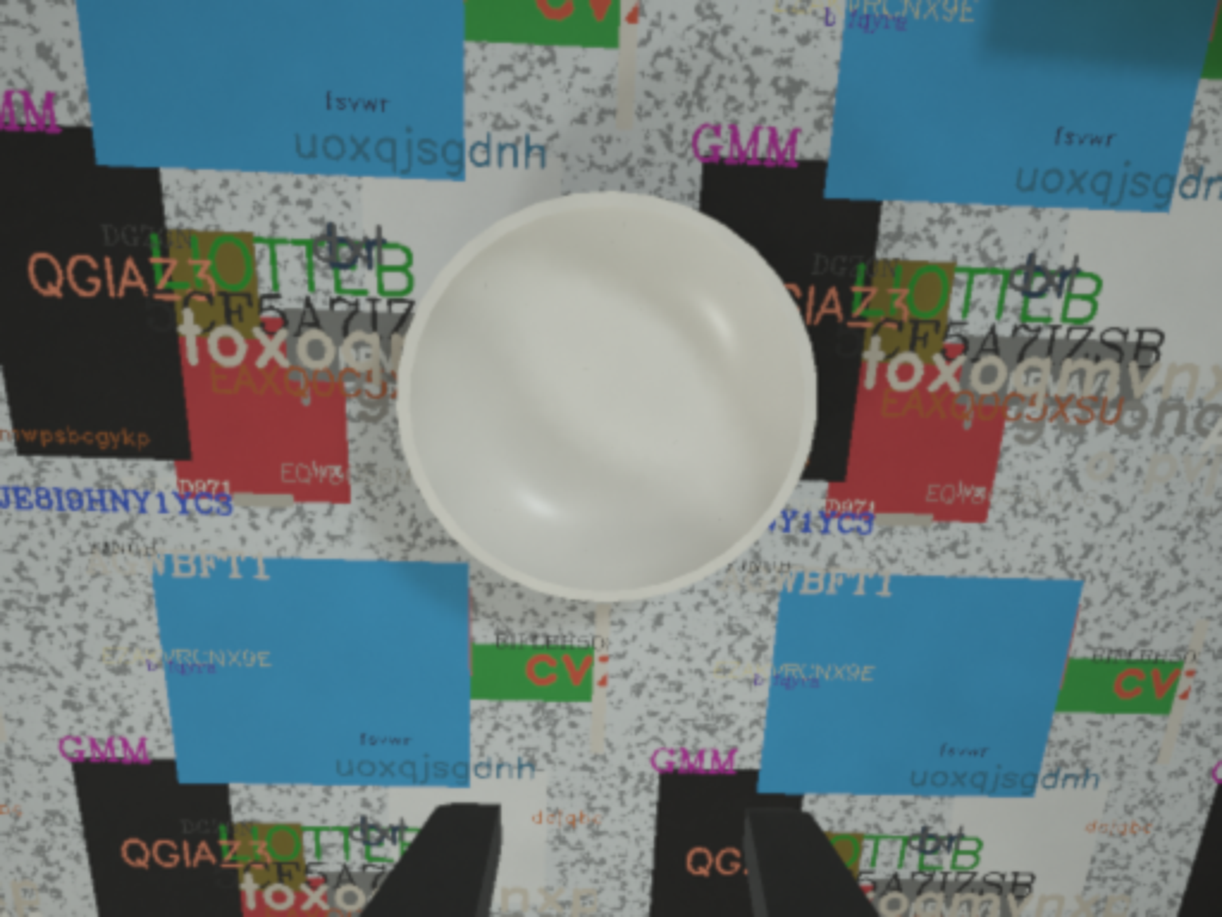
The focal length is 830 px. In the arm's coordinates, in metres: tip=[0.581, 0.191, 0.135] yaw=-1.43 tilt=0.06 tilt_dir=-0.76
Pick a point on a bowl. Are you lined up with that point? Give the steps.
Bowl: pixel (607, 397)
Going straight down, the gripper lands at: (602, 459)
Error right in the picture ≈ 0.001 m
Error up in the picture ≈ 0.017 m
Picture right, in the arm's axes = (cos(yaw), sin(yaw)) = (cos(-1.43), sin(-1.43)) = (0.140, -0.990)
Picture up, in the arm's axes = (-sin(yaw), cos(yaw)) = (0.990, 0.140)
Move = error right · picture right + error up · picture up = 0.001 · (0.140, -0.990) + 0.017 · (0.990, 0.140) = (0.017, 0.001) m
New position = tip + move = (0.581, 0.191) + (0.017, 0.001) = (0.598, 0.192) m
Distance to move = √(0.017² + 0.001²) = 0.017 m
Lined up (within 0.02 m)? 0.017 < 0.02, so yes
